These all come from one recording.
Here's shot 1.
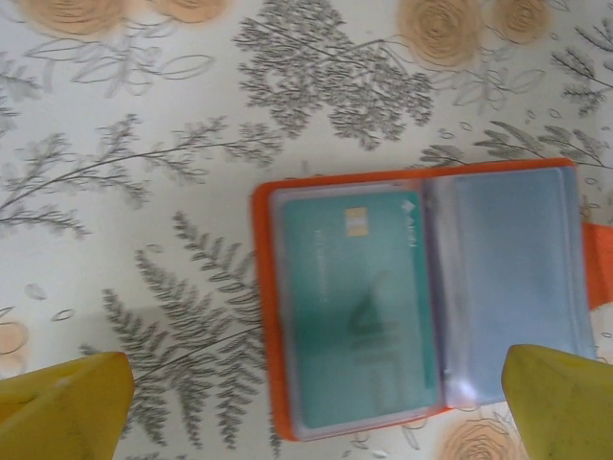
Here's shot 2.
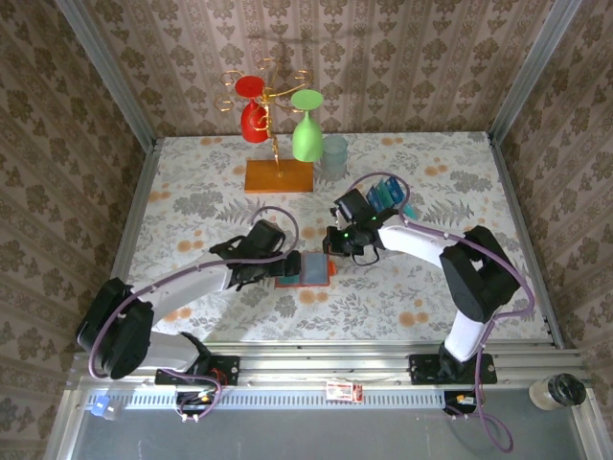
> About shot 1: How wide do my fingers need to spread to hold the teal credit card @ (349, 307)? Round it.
about 2 in
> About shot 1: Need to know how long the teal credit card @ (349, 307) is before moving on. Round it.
about 4 in
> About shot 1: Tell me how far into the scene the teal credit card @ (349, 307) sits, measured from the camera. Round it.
about 6 in
